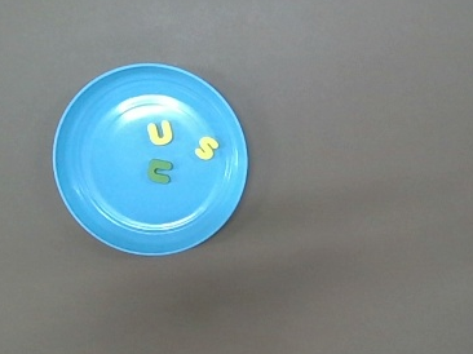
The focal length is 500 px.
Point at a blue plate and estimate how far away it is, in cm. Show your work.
Position in the image: (150, 144)
Edges: (106, 72), (193, 246)
Apparent span = √((193 − 106)² + (246 − 72)²) = 195 px
Actual span ≈ 19.8 cm
Distance from the camera = focal length × actual span ÷ apparent span = 500 × 19.8 ÷ 195 = 50.8 cm
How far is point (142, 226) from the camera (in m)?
0.536
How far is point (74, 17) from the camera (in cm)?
50.8
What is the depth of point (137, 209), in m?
0.534
